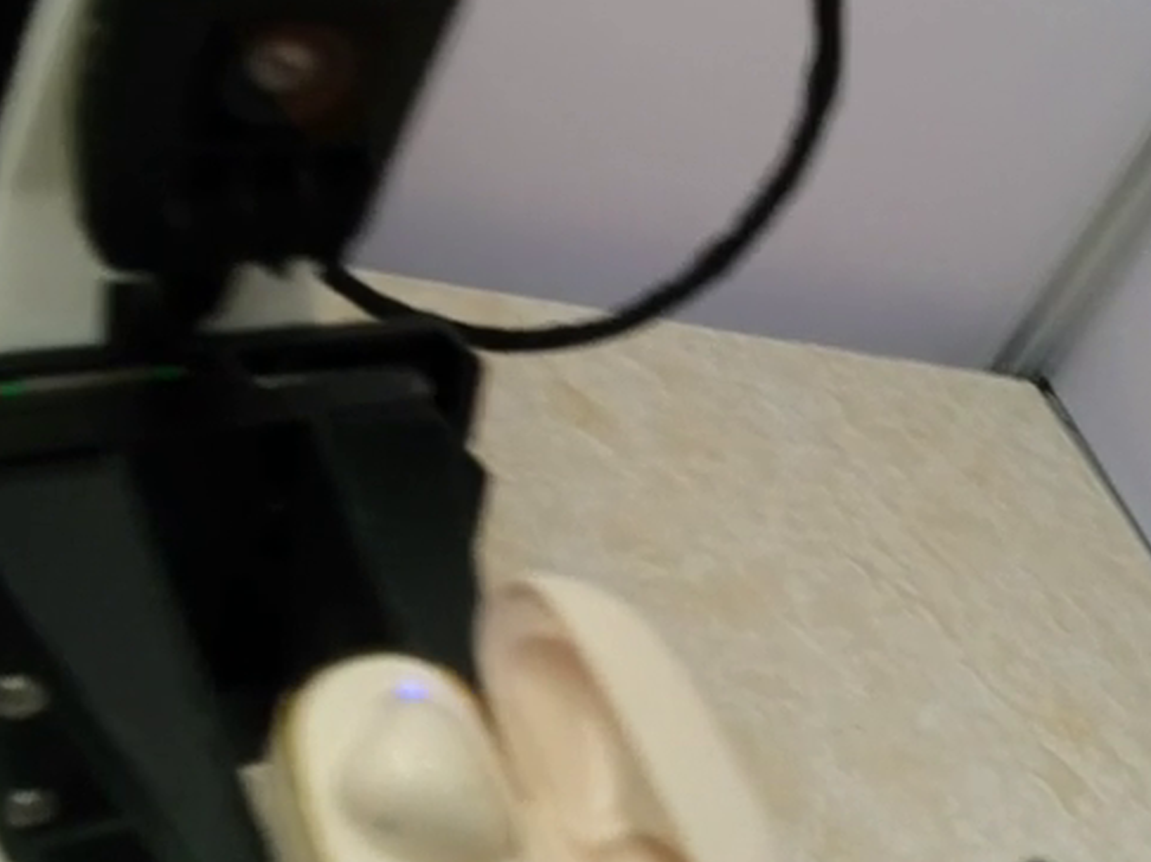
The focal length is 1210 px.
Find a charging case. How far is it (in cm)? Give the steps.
Location: (593, 770)
Endpoints: (275, 727), (716, 727)
Size in pixels = 716 − 275 = 441 px
Real size ≈ 4.3 cm
Depth = focal length × real size ÷ size in pixels = 1210 × 4.3 ÷ 441 = 11.8 cm
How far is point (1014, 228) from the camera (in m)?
0.867
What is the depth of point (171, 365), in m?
0.162
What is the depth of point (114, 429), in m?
0.143
